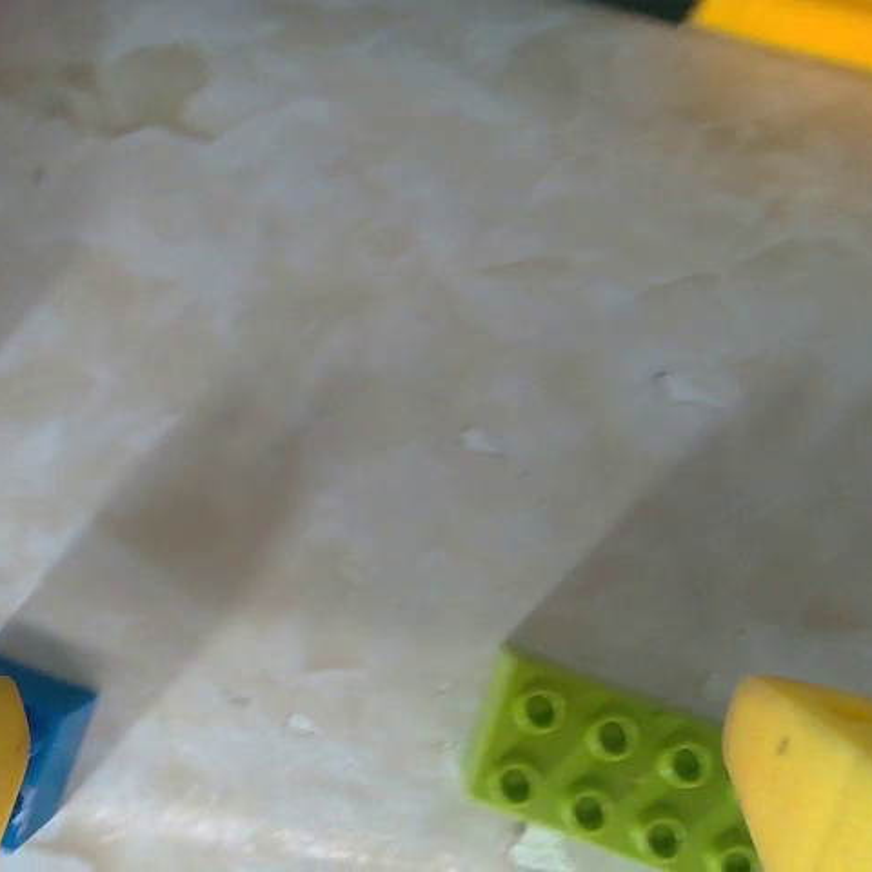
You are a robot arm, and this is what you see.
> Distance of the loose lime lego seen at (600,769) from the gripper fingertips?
The separation between the fingertips and the loose lime lego seen at (600,769) measures 8.1 cm.
